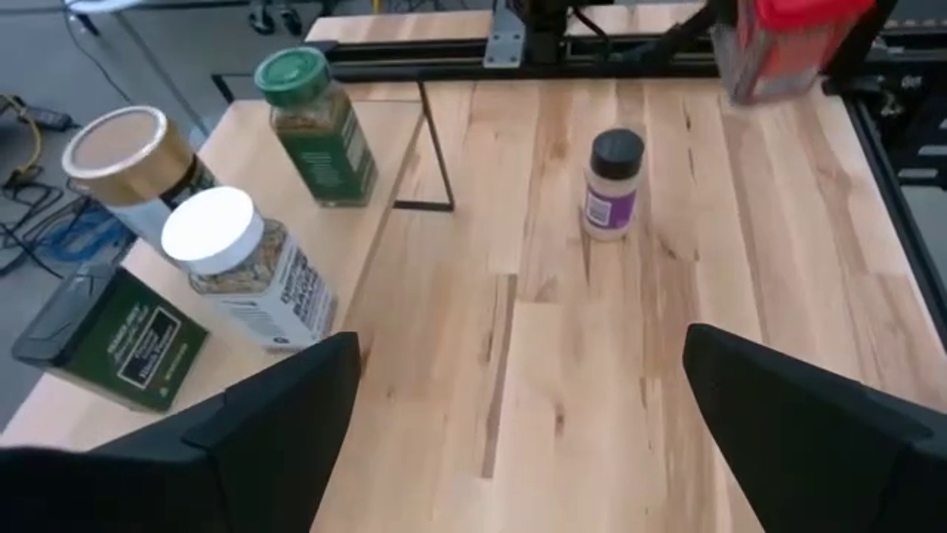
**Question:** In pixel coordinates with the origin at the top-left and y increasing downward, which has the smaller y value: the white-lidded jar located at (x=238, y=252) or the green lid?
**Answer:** the green lid

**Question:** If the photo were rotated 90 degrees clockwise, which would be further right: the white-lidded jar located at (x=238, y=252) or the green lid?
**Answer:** the green lid

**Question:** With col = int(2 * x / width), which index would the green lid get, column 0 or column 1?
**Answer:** column 0

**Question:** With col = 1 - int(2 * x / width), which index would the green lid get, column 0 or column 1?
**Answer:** column 1

